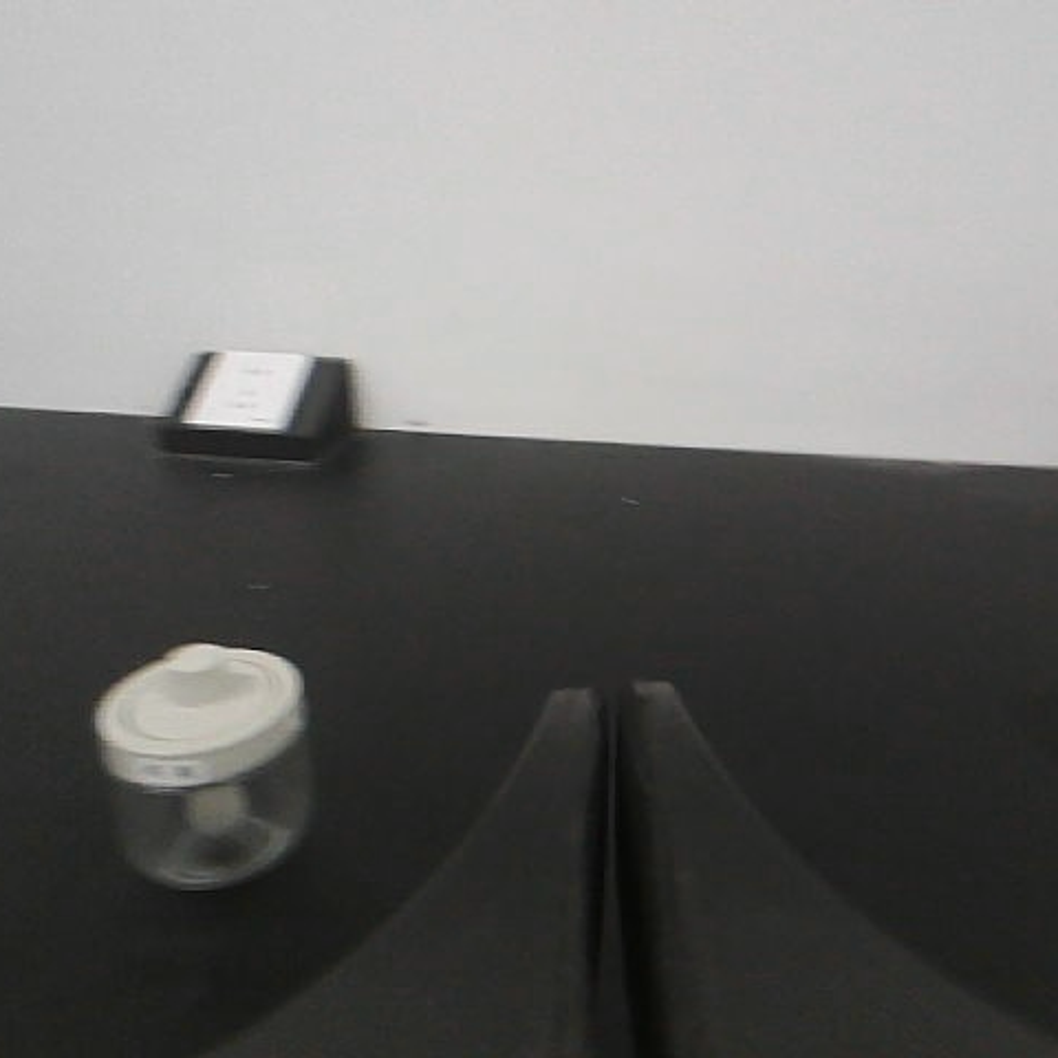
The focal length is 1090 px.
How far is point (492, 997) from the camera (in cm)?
6.4
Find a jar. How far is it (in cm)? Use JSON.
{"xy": [206, 763], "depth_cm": 44.2}
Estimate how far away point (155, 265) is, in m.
0.992
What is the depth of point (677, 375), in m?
0.941
